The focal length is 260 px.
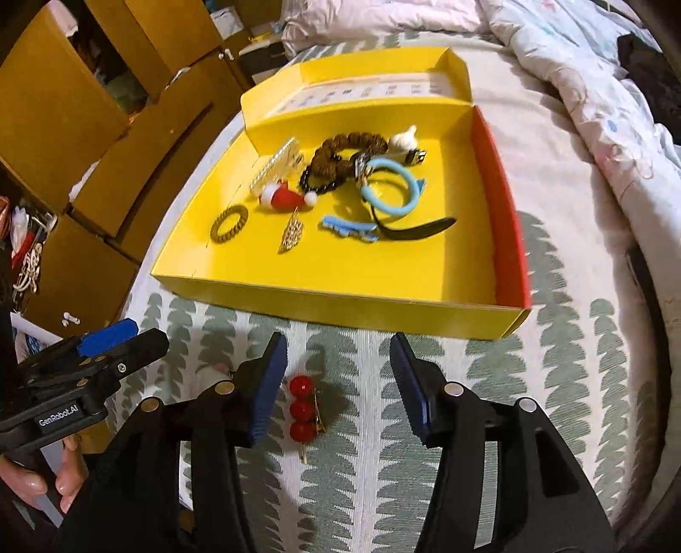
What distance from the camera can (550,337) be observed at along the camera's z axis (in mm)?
147

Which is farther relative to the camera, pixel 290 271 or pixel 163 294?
pixel 163 294

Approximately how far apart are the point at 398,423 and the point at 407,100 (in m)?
0.334

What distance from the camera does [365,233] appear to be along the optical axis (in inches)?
8.79

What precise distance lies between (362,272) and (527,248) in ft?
0.490

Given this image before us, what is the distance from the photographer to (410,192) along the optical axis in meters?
0.245

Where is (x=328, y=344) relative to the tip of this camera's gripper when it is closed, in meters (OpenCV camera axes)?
(-0.007, 0.020, 0.075)

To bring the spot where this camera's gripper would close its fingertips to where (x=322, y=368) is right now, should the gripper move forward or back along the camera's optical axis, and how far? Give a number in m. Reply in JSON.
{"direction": "forward", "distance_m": 0.070}

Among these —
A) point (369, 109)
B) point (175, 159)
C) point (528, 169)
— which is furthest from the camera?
point (175, 159)

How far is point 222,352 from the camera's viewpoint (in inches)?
9.30

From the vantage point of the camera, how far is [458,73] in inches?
10.67

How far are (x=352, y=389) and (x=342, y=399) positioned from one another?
0.011m

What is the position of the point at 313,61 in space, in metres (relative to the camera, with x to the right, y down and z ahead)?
(-0.048, -0.450, 0.426)

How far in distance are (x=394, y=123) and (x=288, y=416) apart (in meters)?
0.335

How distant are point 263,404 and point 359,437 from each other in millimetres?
130

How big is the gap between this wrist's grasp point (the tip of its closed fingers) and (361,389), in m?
0.074

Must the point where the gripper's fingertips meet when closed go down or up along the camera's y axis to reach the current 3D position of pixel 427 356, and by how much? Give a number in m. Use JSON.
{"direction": "down", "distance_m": 0.021}

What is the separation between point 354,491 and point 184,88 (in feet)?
4.272

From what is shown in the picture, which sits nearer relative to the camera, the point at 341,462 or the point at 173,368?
the point at 341,462

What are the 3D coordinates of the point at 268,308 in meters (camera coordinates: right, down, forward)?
(-0.056, 0.029, 0.212)

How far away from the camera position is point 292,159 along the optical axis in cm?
29.1

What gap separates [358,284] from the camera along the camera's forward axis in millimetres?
210

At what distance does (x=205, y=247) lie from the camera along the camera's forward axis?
0.300 m

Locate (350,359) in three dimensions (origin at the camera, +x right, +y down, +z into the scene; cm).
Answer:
(1.1, 6.5, 19.3)

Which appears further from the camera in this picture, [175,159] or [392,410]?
[175,159]

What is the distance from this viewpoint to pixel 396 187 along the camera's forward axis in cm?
25.3

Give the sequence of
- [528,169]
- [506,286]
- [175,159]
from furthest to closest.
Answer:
[175,159], [528,169], [506,286]
